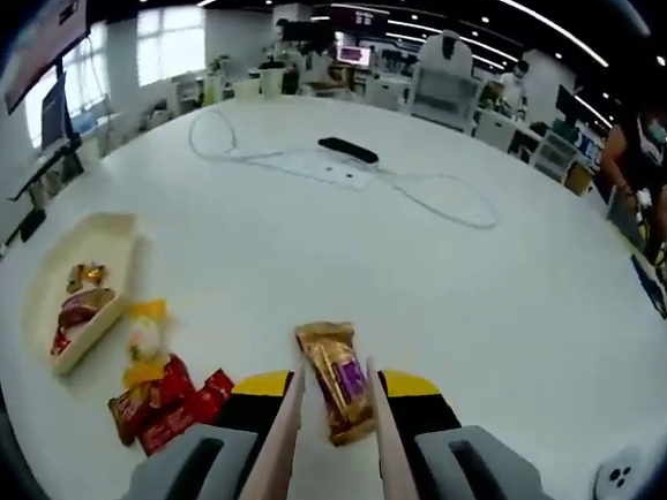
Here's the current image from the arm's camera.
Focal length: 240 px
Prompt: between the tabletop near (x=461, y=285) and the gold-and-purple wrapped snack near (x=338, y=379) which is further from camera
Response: the tabletop

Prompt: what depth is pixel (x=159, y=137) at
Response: 49 centimetres

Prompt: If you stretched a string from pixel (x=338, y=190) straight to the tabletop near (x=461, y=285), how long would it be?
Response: 19 centimetres

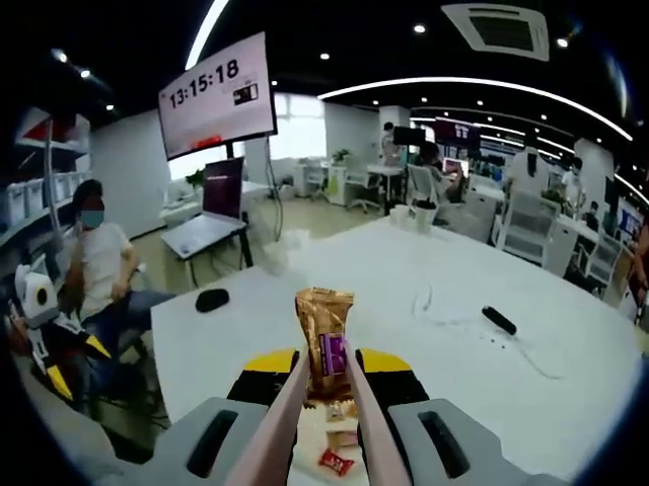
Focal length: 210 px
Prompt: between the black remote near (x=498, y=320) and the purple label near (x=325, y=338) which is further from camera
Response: the black remote

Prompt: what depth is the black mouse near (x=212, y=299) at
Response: 50 centimetres

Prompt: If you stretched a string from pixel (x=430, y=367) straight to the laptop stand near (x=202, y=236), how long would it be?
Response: 78 centimetres

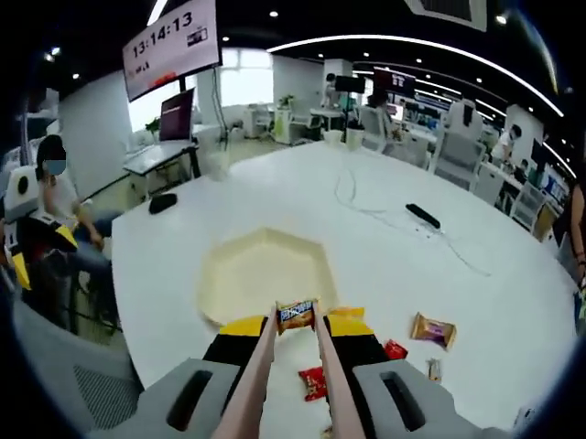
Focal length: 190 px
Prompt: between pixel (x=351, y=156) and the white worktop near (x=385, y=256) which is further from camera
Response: pixel (x=351, y=156)

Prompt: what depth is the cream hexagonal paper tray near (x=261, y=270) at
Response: 31 centimetres

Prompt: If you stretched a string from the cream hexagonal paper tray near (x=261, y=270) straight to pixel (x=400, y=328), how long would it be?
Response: 24 centimetres

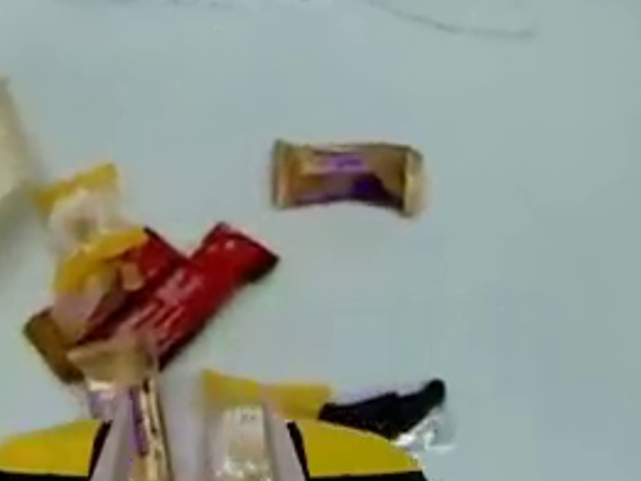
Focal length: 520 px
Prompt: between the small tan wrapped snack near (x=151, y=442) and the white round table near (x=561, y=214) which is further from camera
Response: the white round table

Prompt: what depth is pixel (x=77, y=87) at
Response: 35 centimetres

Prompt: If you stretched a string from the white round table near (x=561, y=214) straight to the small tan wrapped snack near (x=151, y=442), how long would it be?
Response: 25 centimetres

